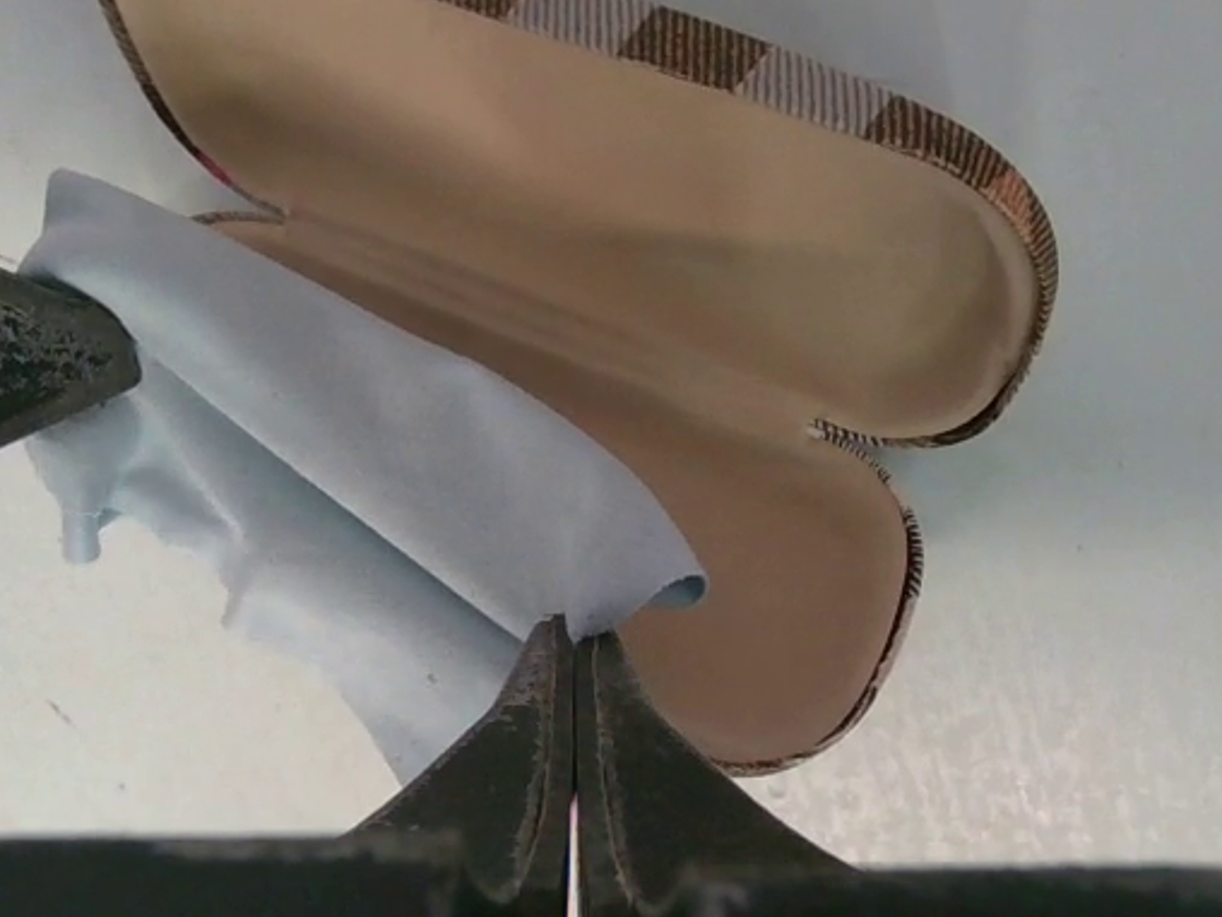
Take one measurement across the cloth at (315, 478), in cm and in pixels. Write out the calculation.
Real size ≈ 5.5 cm
Endpoints: (224, 617), (411, 334)
Size in the image = √((411 - 224)² + (617 - 334)²) = 339 px
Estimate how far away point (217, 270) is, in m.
0.162
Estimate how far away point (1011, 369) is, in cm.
14.7
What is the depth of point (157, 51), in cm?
17.4
